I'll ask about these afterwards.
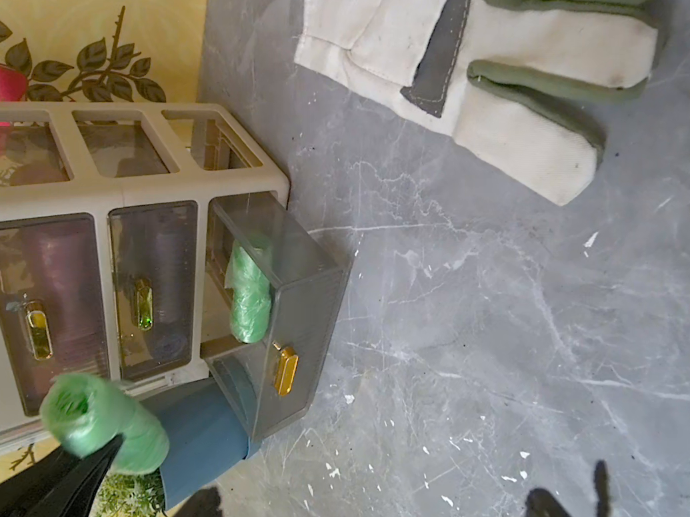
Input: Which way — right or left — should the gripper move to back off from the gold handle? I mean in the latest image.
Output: right
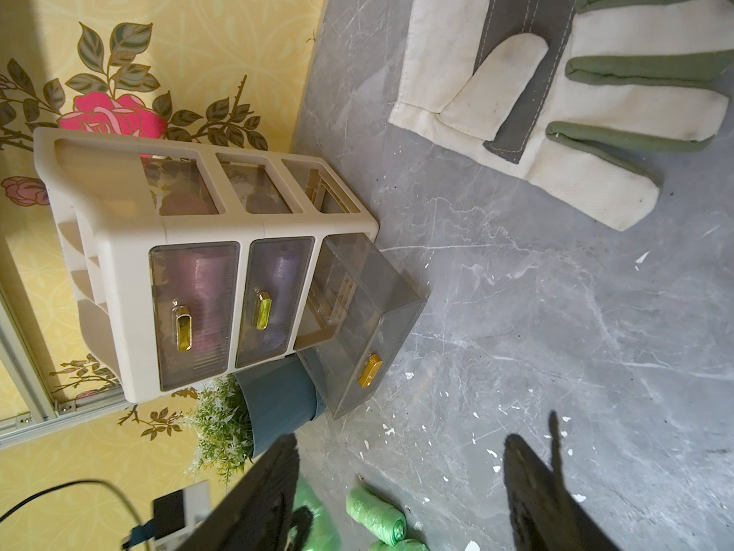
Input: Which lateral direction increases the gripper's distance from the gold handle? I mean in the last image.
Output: right
